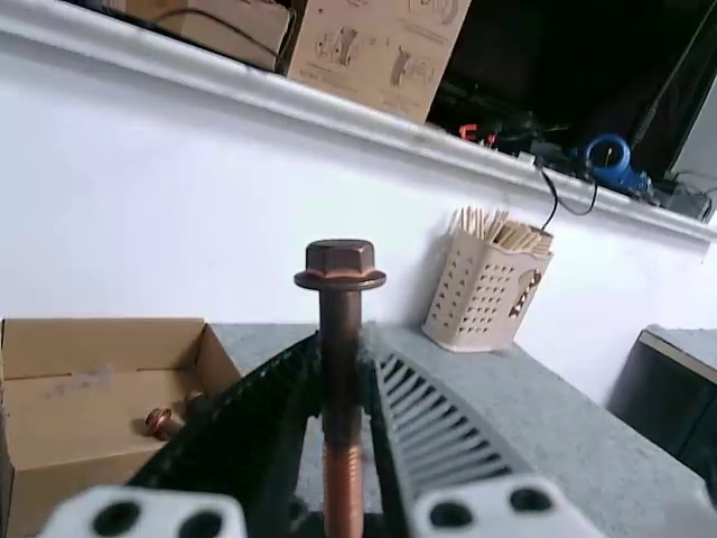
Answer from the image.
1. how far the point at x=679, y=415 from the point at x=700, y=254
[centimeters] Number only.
37.4
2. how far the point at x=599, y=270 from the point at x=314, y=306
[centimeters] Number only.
59.2
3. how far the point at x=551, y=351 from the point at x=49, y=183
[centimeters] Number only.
85.4
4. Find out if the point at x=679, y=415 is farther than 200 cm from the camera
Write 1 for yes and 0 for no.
0
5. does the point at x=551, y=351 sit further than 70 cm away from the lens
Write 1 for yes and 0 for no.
1
